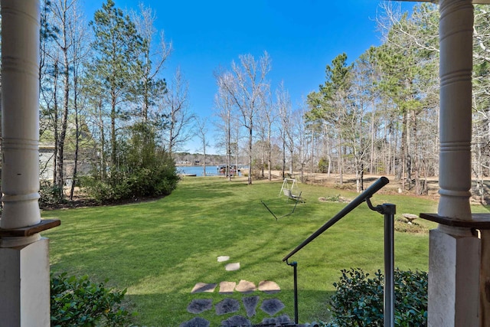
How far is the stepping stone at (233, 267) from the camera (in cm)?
294.1
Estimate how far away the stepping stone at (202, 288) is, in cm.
241.4
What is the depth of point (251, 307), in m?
2.129
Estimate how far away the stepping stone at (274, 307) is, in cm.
211.7
